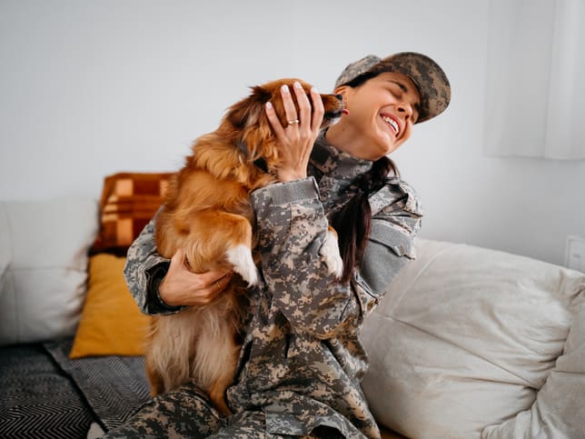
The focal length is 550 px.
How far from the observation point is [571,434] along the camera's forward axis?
1.29 m

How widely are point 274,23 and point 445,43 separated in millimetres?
1044

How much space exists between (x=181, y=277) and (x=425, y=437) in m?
0.81

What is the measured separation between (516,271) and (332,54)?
163cm

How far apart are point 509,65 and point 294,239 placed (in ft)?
4.39

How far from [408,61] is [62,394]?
1.63 metres

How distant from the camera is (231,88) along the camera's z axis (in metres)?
2.97

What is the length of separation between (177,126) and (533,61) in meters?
1.73

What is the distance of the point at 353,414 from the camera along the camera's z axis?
4.56ft

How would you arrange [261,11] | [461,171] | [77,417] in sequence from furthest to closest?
[261,11]
[461,171]
[77,417]

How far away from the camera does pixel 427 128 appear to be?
2539 millimetres

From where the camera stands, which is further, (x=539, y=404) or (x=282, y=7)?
(x=282, y=7)

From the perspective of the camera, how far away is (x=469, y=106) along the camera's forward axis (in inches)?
92.7

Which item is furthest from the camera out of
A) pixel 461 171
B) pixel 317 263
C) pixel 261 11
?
pixel 261 11

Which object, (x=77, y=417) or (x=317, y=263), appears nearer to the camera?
(x=317, y=263)

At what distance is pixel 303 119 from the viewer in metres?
1.34

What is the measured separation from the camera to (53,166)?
8.80 ft

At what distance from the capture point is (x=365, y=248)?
4.65ft

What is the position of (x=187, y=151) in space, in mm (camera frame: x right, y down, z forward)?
(-555, -360, 2918)

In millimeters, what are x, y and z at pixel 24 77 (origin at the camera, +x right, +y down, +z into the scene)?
(-1240, -657, 2559)

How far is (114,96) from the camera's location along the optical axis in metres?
2.74

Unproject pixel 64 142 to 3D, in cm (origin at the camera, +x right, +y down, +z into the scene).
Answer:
(-111, -37, 268)
